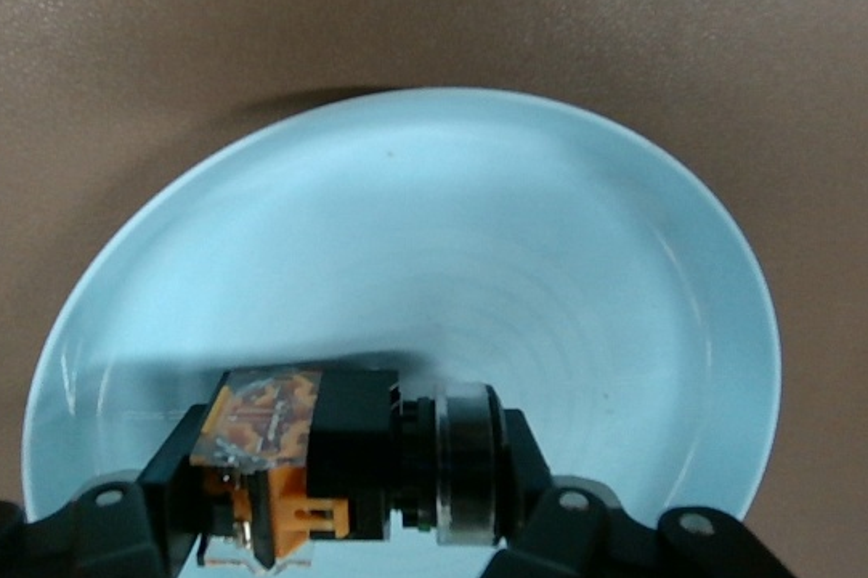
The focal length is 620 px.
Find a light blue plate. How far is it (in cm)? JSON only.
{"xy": [502, 240], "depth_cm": 14.8}
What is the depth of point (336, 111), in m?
0.12
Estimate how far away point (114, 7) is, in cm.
12.6
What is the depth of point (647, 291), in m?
0.16
